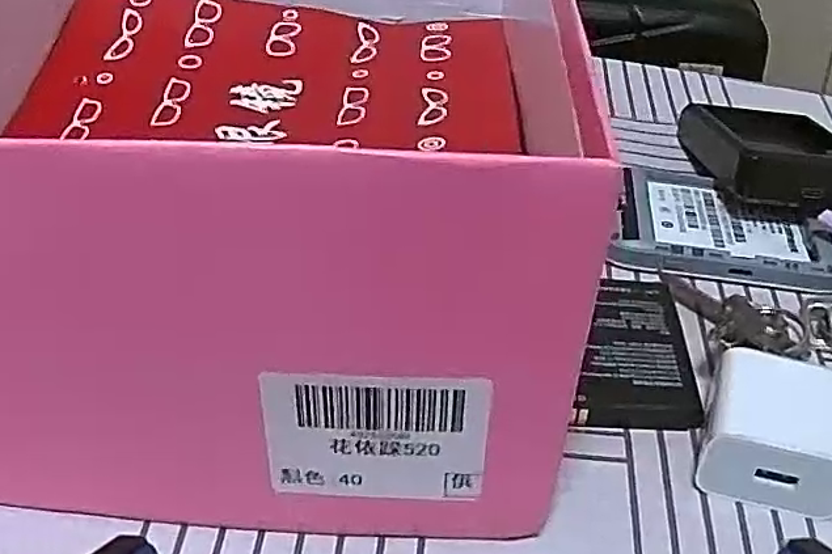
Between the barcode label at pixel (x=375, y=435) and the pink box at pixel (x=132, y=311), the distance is 62 mm.
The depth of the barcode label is 225 mm.
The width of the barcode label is 52 mm.
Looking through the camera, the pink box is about 204 mm away.
